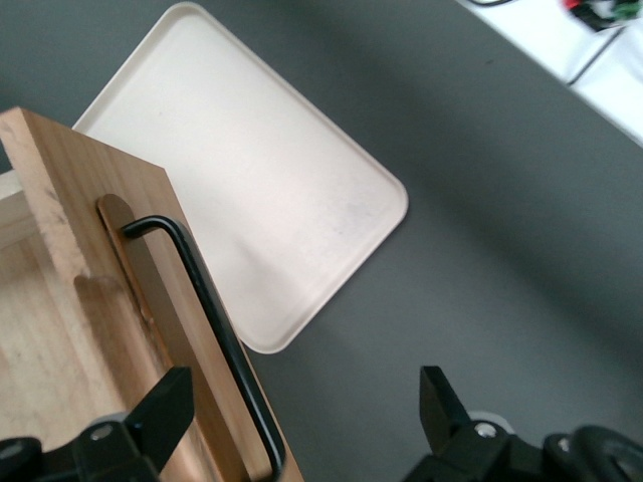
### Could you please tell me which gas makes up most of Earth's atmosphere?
Nitrogen

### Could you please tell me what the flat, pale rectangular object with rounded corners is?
A tray

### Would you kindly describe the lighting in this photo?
The lighting is soft and uneven, with broad shadows across the grey surface and a very bright patch in the top right corner.

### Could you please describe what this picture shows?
A wooden piece with a black bar handle stands beside a pale tray on a grey surface, with black gripper parts visible along the bottom edge.

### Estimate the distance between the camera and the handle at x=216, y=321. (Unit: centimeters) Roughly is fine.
It's about 19 cm away.

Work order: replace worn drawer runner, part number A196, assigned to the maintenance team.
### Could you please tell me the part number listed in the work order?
A196

